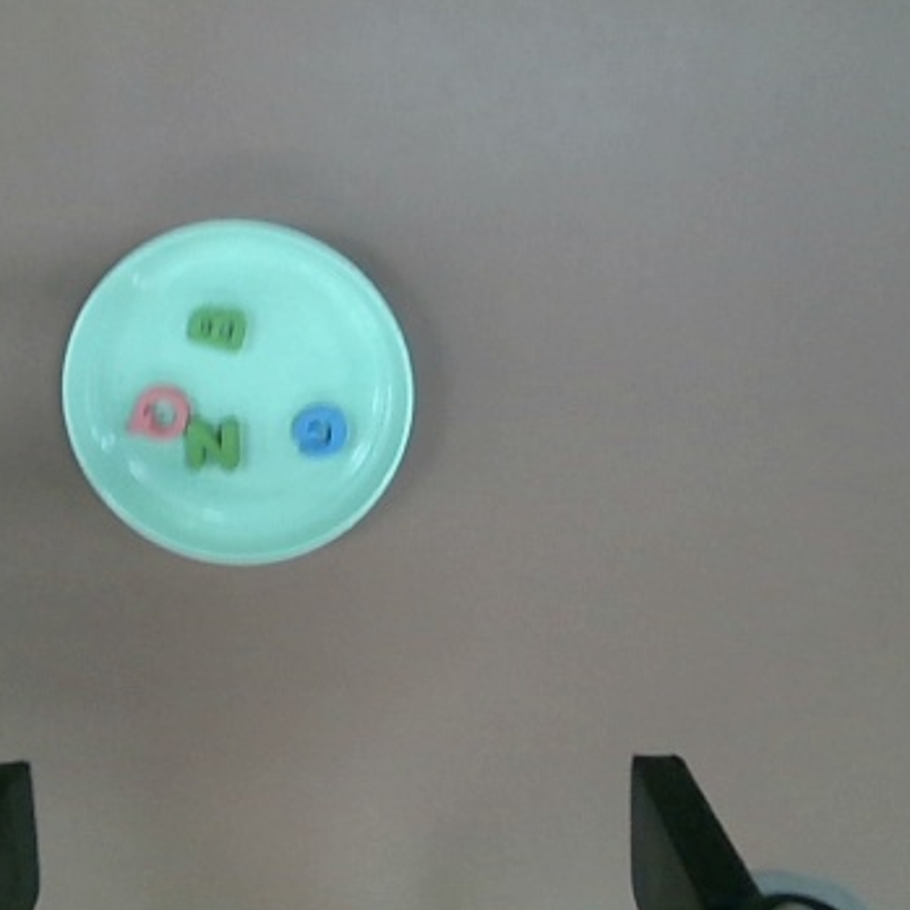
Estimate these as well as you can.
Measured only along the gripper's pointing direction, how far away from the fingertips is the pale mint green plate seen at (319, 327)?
About 43.4 centimeters, forward only.

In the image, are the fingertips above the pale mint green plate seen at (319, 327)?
No.

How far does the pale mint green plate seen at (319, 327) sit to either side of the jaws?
Looks like 3.2 centimeters to the left.

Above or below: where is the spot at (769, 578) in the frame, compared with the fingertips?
In the frame, the spot at (769, 578) is above the fingertips.

